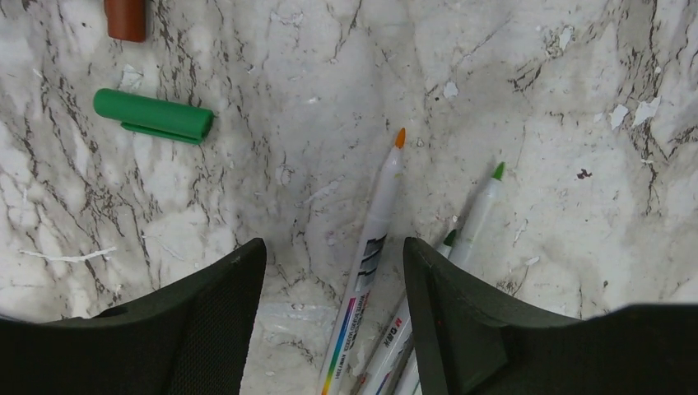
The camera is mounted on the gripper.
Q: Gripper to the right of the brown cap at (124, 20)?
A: Yes
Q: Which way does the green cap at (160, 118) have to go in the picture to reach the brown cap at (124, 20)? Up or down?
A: up
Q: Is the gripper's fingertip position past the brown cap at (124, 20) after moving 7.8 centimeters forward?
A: Yes
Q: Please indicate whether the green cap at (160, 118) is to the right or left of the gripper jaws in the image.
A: left
